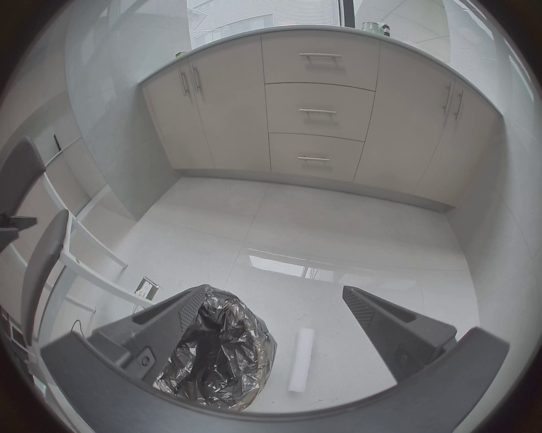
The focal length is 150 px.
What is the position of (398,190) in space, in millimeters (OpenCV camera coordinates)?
(694, -139, 636)

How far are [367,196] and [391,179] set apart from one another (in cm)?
19.5

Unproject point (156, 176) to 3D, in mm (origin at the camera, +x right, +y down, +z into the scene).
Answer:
(-807, -286, 852)

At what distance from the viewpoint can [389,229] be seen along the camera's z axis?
618mm

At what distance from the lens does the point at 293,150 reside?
675 mm

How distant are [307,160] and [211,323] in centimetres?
73.6

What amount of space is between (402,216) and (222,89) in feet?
3.77

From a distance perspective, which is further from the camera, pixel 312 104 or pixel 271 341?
pixel 312 104

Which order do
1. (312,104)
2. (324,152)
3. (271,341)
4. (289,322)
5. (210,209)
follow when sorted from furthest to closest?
1. (210,209)
2. (324,152)
3. (312,104)
4. (289,322)
5. (271,341)

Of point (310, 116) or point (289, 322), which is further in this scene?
point (310, 116)

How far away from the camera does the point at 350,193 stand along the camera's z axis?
81.1 cm

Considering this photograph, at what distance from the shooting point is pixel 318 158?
662mm

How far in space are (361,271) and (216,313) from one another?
20.93 inches

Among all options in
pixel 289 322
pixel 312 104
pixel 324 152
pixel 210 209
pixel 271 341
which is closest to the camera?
pixel 271 341

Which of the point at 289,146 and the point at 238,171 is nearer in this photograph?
the point at 289,146

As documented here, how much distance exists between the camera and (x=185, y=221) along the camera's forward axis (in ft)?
2.44

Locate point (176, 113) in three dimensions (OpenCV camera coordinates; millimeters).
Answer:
(-550, -596, 644)

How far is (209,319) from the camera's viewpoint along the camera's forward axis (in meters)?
0.23

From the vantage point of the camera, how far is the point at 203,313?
9.15 inches

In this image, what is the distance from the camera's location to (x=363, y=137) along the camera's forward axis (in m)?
0.53

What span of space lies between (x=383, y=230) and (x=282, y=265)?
529 millimetres

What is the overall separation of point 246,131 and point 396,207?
37.75 inches

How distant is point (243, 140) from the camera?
702mm
